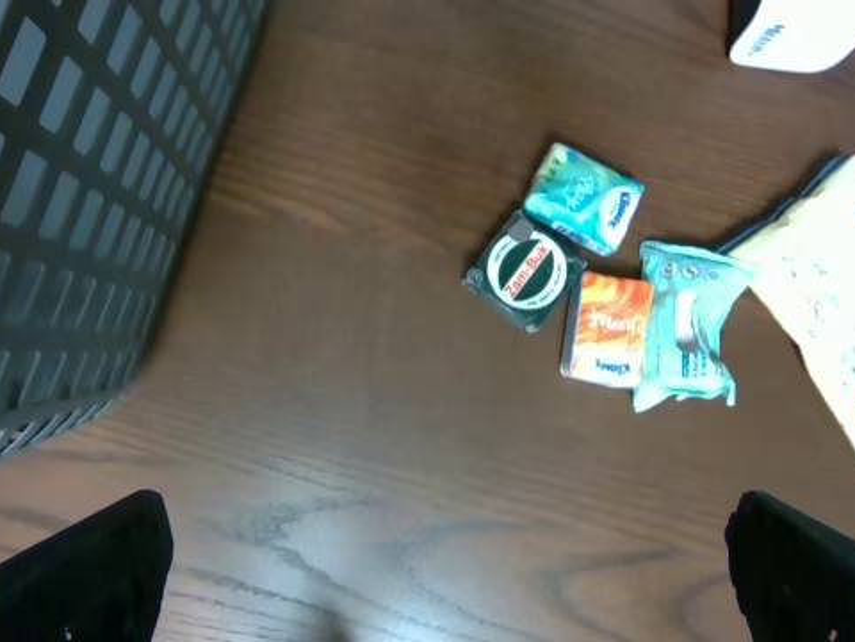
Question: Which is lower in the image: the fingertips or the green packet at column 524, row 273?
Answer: The fingertips

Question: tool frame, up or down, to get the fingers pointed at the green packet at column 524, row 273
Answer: Down

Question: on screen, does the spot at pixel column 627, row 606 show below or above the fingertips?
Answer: Below

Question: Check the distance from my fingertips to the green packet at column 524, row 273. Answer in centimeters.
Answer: Around 32.0 cm

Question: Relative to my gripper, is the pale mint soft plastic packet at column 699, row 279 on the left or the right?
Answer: Right

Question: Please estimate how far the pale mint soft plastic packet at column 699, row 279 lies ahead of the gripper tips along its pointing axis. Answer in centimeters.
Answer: Around 30.3 cm

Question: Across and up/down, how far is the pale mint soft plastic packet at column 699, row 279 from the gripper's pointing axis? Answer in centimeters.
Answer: 17.7 cm right, then 7.8 cm down

